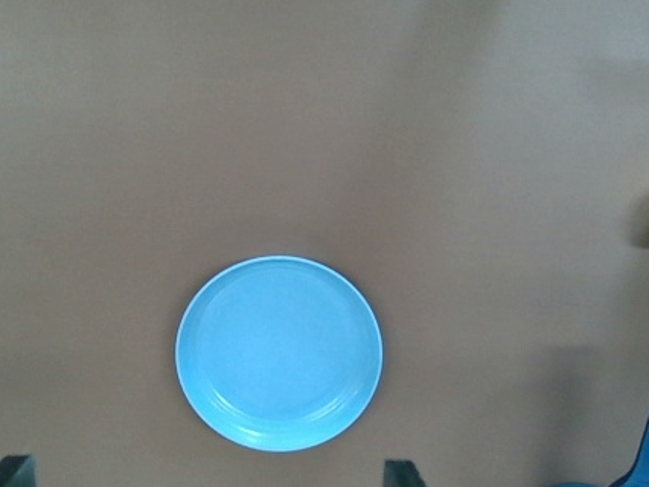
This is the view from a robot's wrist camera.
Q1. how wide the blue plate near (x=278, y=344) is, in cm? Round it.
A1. 20cm

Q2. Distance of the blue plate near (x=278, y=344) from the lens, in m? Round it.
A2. 0.59m

